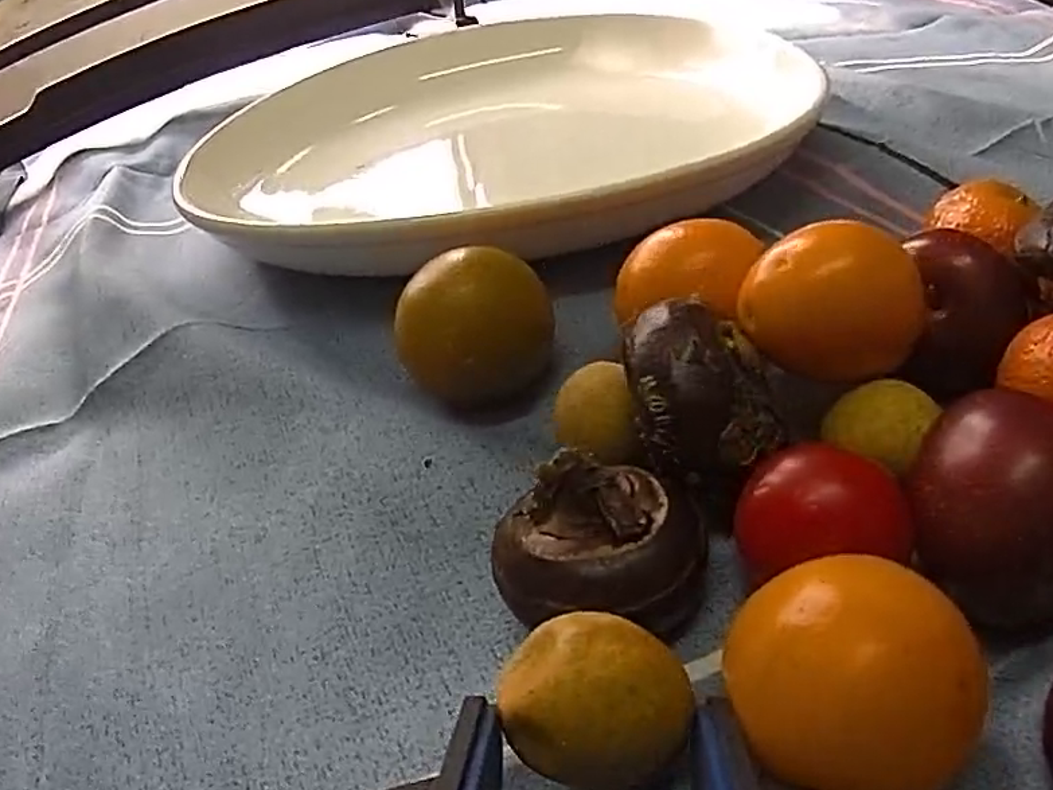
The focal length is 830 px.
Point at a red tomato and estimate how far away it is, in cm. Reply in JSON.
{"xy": [823, 512], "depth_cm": 12.8}
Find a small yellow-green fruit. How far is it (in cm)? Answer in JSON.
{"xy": [595, 703], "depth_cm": 11.0}
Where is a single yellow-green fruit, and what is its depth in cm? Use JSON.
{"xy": [474, 326], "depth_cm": 18.1}
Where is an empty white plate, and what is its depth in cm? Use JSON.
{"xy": [511, 141], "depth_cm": 31.7}
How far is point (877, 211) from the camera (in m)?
0.260
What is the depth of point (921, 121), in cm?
30.5
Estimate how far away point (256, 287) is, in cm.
25.9
